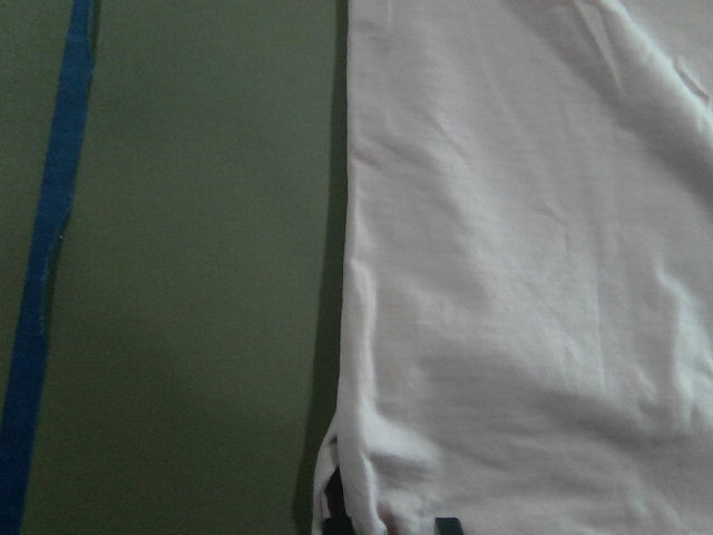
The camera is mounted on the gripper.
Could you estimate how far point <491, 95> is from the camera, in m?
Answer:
0.184 m
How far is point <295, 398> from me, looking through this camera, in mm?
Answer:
162 mm
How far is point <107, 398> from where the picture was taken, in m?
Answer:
0.155 m
